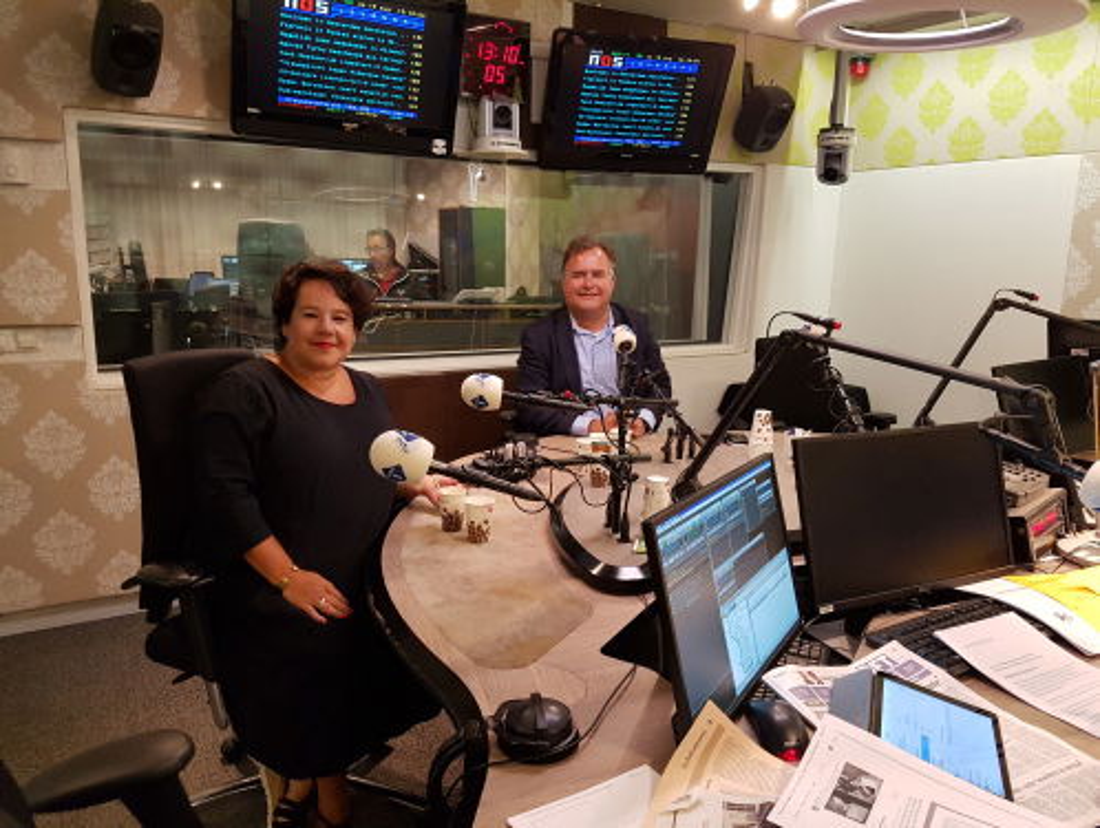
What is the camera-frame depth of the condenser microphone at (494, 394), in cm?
185.0
